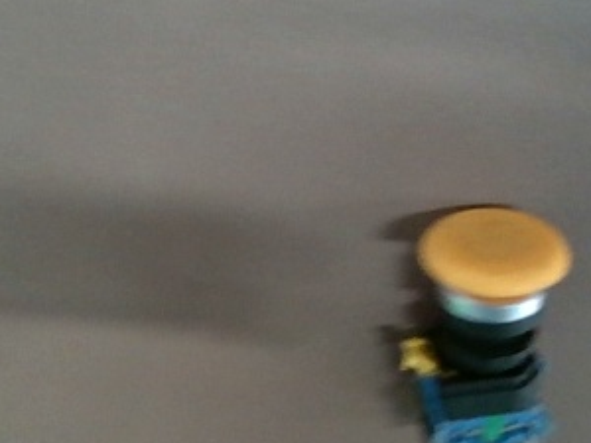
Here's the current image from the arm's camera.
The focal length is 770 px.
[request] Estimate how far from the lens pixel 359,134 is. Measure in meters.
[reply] about 0.207 m
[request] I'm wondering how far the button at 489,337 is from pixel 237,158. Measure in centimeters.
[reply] about 8.4 cm
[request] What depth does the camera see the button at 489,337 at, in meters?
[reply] about 0.205 m
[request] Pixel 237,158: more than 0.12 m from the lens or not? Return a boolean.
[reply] true
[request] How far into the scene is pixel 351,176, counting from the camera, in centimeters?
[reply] about 21.3 cm
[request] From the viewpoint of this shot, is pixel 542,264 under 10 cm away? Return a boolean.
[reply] false
